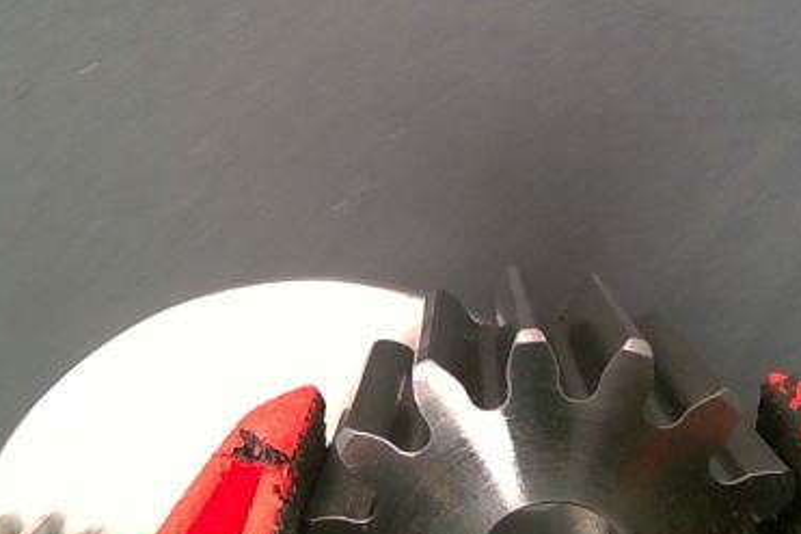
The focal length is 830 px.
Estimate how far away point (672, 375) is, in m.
0.084
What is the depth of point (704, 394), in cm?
7.9
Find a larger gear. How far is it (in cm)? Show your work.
Location: (542, 496)
Endpoints: (316, 497), (789, 497)
Size in the image = 789 − 316 = 473 px
Actual size ≈ 4.6 cm
Depth = focal length × actual size ÷ size in the image = 830 × 4.6 ÷ 473 = 8.1 cm
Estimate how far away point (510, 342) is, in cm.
8.1
